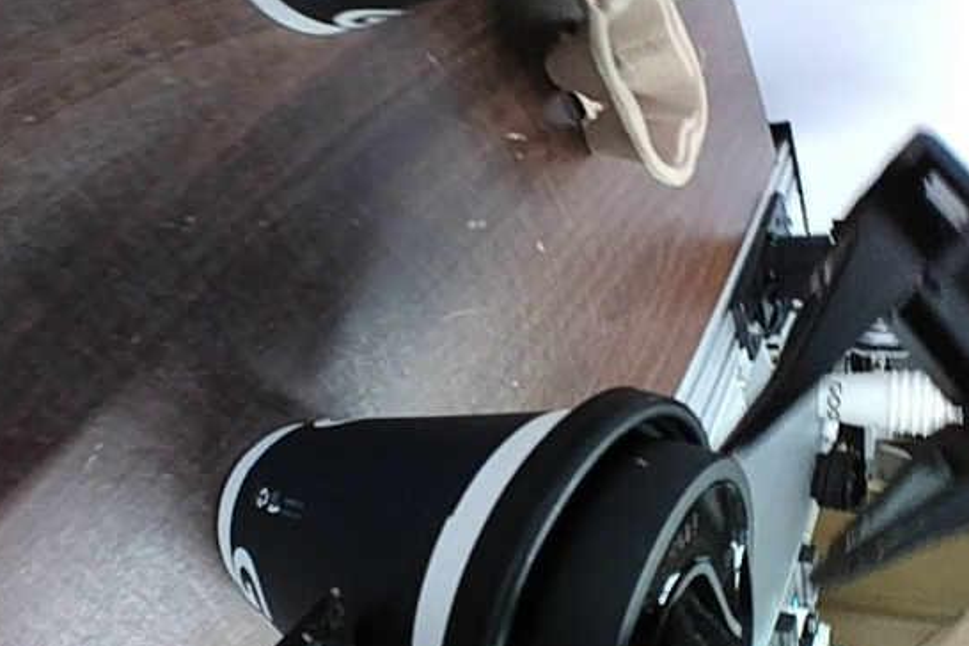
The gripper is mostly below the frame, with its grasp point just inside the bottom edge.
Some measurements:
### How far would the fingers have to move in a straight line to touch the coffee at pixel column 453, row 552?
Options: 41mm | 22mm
22mm

